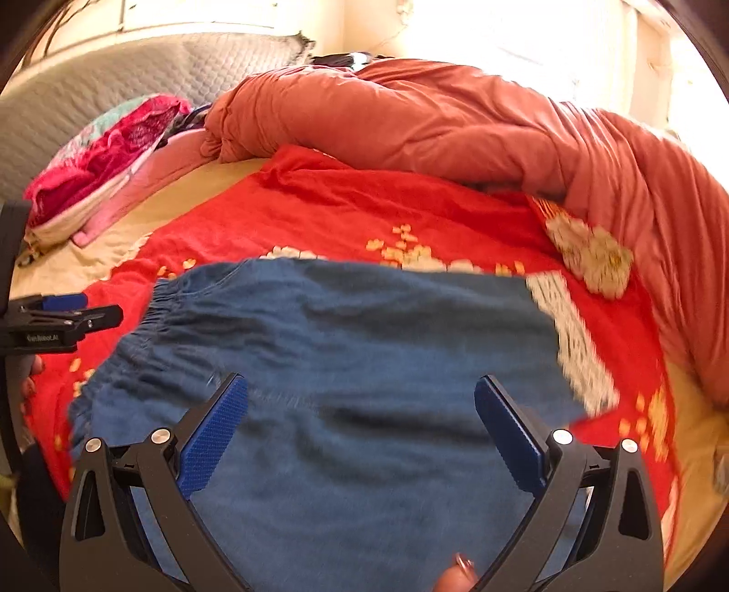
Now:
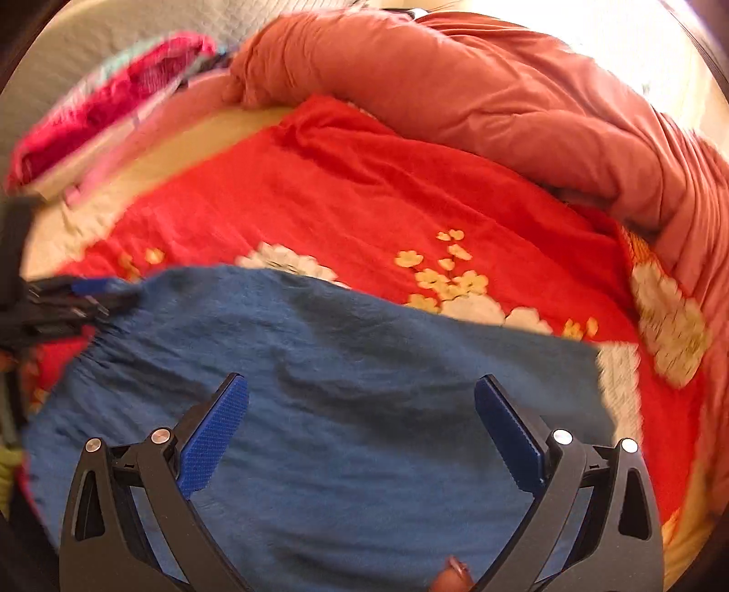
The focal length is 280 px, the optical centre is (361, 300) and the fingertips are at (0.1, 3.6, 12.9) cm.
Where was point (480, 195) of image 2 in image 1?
[419, 199]
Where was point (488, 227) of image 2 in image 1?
[428, 219]
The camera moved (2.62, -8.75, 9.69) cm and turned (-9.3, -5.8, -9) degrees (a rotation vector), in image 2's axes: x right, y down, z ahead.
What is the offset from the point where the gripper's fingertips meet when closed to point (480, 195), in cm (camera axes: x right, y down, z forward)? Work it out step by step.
Match in image 1: (419, 199)
Lens distortion: too large to triangulate
Depth by eye ≈ 28.9 cm
Right of the camera ≈ 13.7 cm
Down from the camera ≈ -12.2 cm
From the fingertips = (right, down, depth) - fingertips = (13.7, -12.2, 28.9) - (0.1, 3.6, 12.9) = (13.6, -15.8, 16.0) cm
If I closed now, would that point be between the fingertips? no
